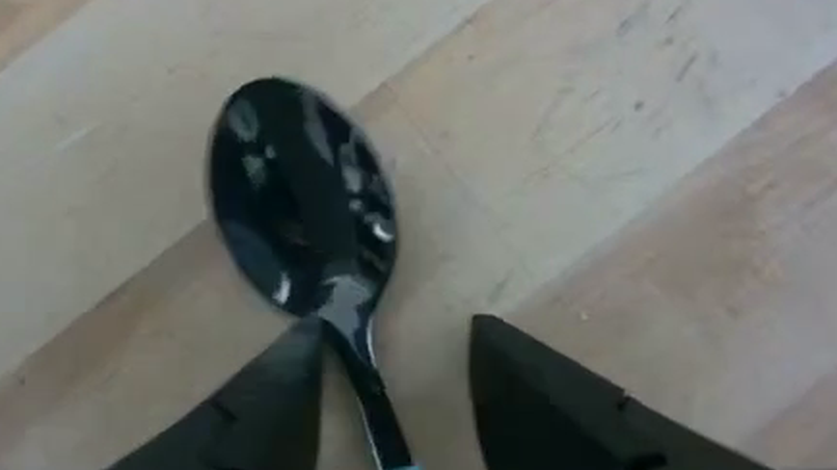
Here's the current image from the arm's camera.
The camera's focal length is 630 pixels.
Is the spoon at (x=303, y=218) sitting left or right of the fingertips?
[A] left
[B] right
[A]
